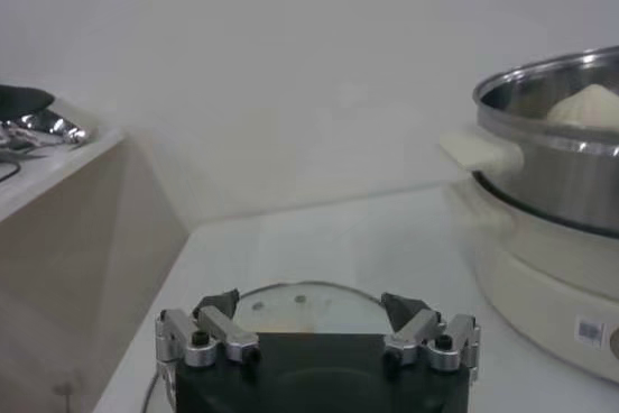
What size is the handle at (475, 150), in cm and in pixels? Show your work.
Actual size ≈ 7.2 cm
Edge pixels: (444, 135), (518, 170)
Apparent size = √((518 - 444)² + (170 - 135)²) = 82 px
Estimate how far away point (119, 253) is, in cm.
77.1
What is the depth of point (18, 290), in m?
0.835
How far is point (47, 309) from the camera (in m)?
0.858
